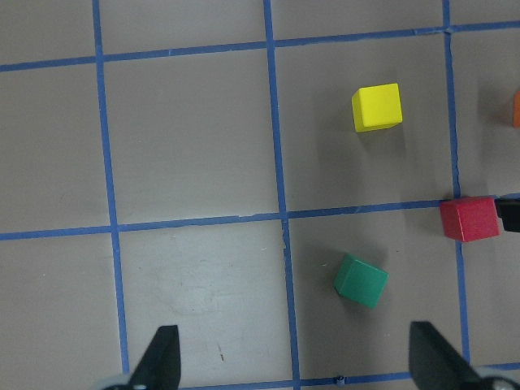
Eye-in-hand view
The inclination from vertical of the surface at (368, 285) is 90°.
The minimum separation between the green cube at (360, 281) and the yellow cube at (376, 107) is 15.9 centimeters.
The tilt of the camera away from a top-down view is 2°.
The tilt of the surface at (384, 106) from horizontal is 0°.
